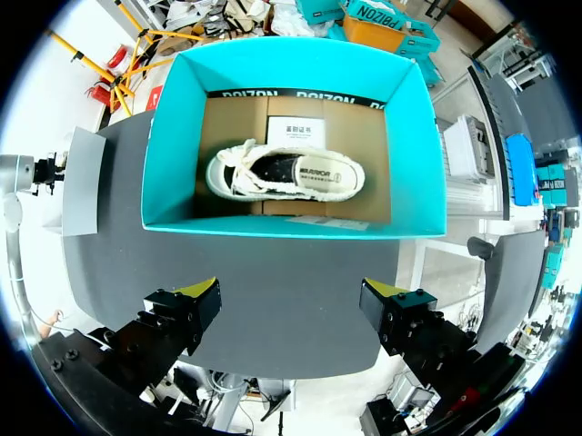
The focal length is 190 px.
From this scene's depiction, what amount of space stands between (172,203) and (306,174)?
220 mm

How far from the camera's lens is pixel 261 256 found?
1.153 feet

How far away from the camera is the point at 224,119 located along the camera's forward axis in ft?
1.118

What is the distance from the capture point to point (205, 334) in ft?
1.155

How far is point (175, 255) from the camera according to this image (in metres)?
0.350

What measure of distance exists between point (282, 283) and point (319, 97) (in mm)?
377

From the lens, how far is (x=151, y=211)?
208 millimetres

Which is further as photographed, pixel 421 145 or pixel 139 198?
pixel 139 198

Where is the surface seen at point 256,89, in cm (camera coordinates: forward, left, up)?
(31.4, 6.7, 24.7)

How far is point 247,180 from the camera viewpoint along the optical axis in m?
0.260

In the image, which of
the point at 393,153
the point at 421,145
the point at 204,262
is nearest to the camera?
the point at 421,145

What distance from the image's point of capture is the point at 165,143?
0.746ft

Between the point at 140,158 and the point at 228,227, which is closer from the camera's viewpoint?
the point at 228,227

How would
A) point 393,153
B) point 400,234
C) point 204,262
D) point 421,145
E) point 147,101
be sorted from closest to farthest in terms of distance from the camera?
point 400,234 < point 421,145 < point 393,153 < point 204,262 < point 147,101

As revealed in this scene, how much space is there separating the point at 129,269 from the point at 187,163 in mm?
330

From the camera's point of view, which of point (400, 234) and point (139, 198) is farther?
point (139, 198)

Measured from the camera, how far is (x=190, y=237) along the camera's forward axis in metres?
0.350

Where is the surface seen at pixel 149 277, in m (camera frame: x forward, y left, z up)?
(0.350, 0.338, -0.149)

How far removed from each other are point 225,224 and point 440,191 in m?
0.292

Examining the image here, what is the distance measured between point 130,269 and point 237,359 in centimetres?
35.2

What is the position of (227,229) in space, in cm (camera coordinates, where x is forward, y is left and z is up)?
(20.3, 6.9, -1.6)

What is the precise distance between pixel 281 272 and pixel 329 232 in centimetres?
18.5

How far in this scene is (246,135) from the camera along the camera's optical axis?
34.3 cm
